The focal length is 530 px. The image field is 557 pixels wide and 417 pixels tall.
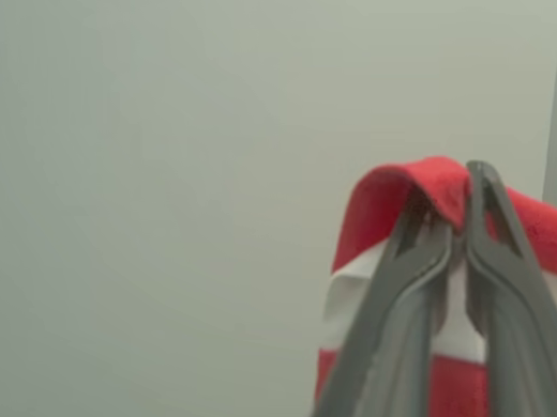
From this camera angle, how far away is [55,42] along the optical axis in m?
0.459

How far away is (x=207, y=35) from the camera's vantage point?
455 mm

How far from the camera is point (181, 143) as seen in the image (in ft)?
1.559

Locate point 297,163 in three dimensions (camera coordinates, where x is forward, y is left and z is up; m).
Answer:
(0.476, -0.017, 0.041)

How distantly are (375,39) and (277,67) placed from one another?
89 millimetres

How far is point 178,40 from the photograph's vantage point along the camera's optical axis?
45.7 cm

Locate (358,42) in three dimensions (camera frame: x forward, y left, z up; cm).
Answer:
(45.3, -6.7, 14.8)

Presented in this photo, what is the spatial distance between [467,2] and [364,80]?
0.400 feet

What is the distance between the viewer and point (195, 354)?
1.678 feet

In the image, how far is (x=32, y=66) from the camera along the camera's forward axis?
463 mm

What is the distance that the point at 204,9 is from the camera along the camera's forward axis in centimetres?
45.1

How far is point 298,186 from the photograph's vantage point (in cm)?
48.1

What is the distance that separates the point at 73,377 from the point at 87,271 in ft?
0.308

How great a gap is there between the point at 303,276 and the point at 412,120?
0.174 metres

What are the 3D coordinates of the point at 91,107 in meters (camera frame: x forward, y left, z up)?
(0.469, 0.145, 0.083)

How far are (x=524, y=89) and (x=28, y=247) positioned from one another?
0.448 meters

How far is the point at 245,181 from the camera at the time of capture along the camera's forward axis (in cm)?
48.1

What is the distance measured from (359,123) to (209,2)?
15.9 centimetres
